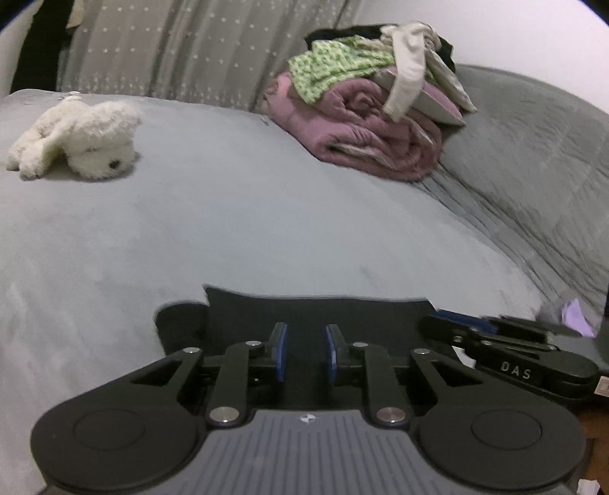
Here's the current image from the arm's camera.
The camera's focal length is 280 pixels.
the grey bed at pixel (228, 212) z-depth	380 millimeters
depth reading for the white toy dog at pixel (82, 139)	284 millimeters
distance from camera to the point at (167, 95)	1700 millimeters
